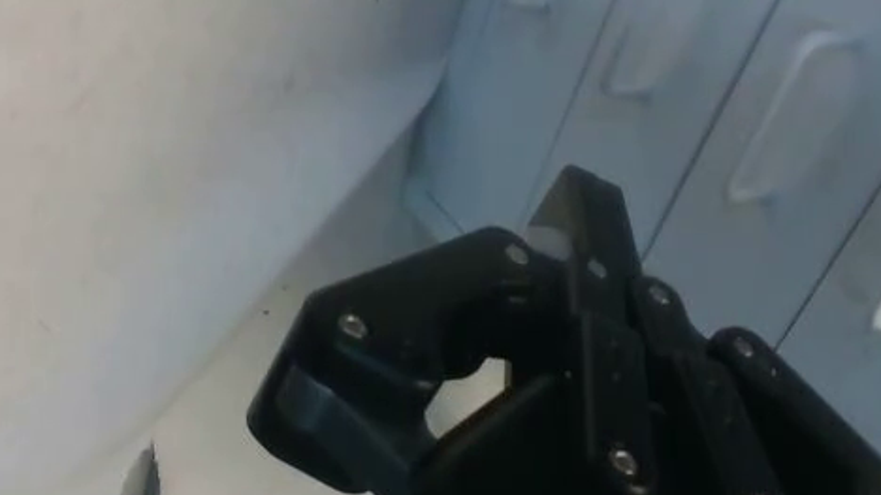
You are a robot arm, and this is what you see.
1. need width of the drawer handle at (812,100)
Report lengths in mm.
25
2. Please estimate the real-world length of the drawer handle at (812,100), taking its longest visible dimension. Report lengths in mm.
63
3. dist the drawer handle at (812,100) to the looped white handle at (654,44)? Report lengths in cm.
8.3
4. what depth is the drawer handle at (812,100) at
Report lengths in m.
0.405
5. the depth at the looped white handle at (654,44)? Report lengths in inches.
18.3
